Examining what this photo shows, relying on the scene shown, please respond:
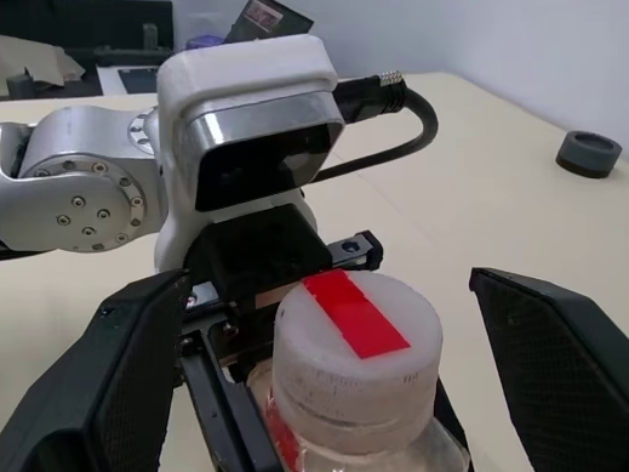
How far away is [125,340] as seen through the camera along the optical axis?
68mm

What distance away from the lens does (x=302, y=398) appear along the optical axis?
0.10m

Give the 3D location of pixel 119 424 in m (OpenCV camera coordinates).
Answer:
(-0.026, 0.025, 0.062)

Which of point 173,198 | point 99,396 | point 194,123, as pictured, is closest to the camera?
point 99,396

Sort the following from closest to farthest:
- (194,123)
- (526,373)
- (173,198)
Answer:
1. (526,373)
2. (194,123)
3. (173,198)

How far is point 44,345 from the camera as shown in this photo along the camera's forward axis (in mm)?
298

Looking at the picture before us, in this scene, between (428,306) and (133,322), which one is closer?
(133,322)

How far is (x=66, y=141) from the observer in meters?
0.20

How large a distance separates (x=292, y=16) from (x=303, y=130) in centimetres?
91.6

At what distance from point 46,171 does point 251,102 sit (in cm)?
12.3

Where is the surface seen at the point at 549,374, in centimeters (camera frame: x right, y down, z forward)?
(3.8, 2.2, 7.8)

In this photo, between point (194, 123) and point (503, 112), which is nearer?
point (194, 123)

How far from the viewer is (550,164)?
0.63 m

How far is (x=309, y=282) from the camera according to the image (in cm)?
11.7

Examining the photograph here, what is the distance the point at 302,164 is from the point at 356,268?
0.173ft

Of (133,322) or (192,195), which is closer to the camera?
(133,322)

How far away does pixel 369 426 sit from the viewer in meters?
0.10

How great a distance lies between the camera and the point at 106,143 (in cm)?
20.3

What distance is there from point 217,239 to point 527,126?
0.69 meters

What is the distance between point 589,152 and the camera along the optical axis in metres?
0.60

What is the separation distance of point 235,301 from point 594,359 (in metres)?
0.10

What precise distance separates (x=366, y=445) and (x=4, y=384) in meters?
0.26

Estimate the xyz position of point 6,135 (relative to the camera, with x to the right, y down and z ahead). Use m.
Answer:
(-0.137, -0.045, 0.203)
